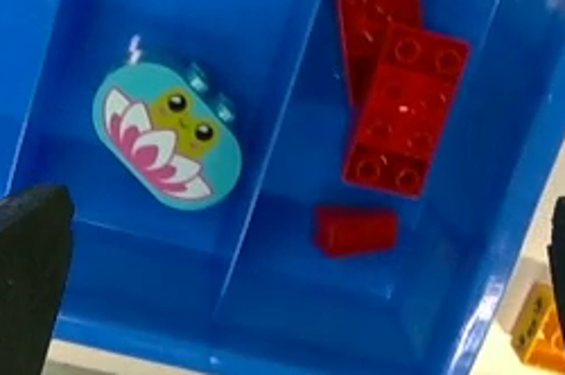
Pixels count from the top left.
Operator: If an object at the centre and the red block at pixel column 419, row 64 were listed from right to left, would the red block at pixel column 419, row 64 be listed before or after the centre object?
Robot: before
Operator: If fog creeps into the image from the top edge, which of the red lego at pixel column 349, row 229 or the red block at pixel column 419, row 64 is swallowed first?
Robot: the red block
